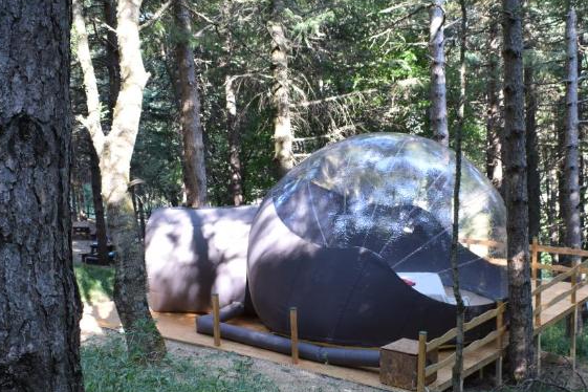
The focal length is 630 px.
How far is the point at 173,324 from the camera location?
12.4 m

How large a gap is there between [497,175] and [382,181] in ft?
33.9

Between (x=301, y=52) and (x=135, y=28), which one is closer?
(x=135, y=28)

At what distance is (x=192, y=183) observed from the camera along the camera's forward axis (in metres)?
15.9

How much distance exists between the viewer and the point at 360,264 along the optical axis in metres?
9.92

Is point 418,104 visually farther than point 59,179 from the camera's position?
Yes

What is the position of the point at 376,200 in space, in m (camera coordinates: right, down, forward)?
(1.39, 0.09, 10.46)

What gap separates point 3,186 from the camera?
3080mm

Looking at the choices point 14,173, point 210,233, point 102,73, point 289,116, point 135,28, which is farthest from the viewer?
point 102,73

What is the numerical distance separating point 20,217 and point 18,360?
2.21ft

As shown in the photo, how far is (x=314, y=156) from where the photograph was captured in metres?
12.0

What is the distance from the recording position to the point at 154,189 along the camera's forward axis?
31649 millimetres

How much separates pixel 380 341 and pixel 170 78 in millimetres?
15539

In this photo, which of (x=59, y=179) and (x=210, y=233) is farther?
(x=210, y=233)

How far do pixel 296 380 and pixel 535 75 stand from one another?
47.8 ft

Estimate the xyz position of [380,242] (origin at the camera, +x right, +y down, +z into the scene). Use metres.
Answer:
(1.42, 0.76, 10.08)

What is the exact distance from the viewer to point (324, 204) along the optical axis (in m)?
10.8

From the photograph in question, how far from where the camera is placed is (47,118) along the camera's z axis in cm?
319

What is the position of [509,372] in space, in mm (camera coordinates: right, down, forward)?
(3524, 2880, 9869)

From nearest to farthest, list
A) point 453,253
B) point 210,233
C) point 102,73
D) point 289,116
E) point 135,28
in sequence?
point 453,253 < point 135,28 < point 210,233 < point 289,116 < point 102,73

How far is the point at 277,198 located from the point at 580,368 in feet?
21.4

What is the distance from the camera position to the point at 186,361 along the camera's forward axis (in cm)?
774

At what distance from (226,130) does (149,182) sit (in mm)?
6167
